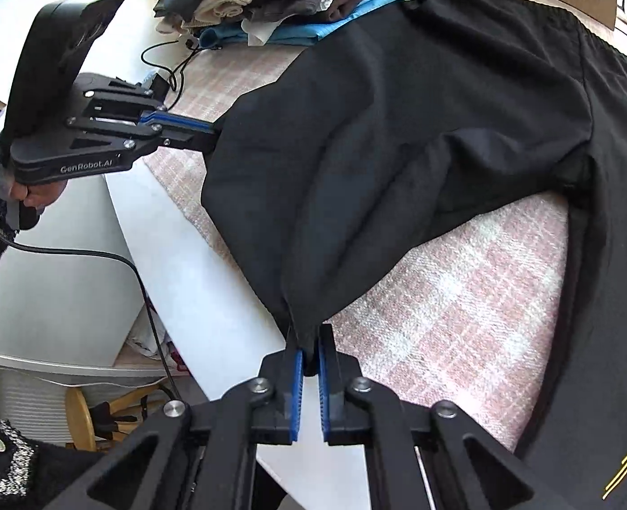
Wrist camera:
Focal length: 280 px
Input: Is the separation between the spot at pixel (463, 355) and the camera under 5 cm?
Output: no
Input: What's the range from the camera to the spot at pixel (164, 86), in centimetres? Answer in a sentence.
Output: The camera's distance to the spot at pixel (164, 86) comes out to 33.4 cm.
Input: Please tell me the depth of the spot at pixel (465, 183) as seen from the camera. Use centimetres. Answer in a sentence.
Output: The distance between the lens and the spot at pixel (465, 183) is 12.2 cm.
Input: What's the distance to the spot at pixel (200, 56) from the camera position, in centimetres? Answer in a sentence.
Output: The z-distance from the camera to the spot at pixel (200, 56) is 34.1 cm.
